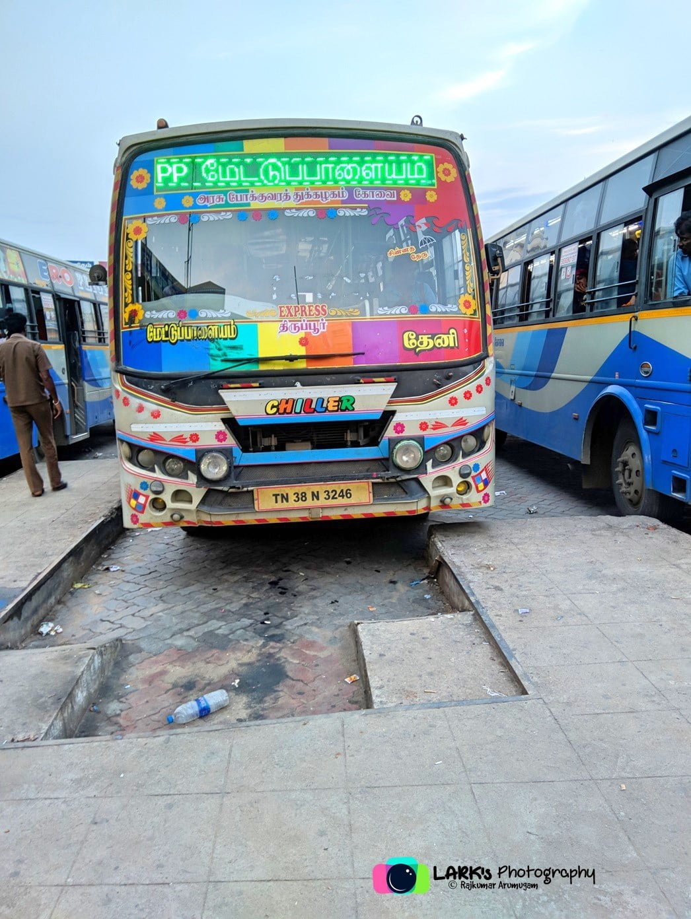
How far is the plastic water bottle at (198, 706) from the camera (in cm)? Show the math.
Edge pixels: (167, 722), (228, 695)
Physical span ≈ 36.0 cm
Apparent span = √((228 - 167)² + (722 - 695)²) = 67 px
Focal length ≈ 690 px
Distance = focal length · physical span / apparent span = 690 · 36.0 / 67 = 370.7 cm
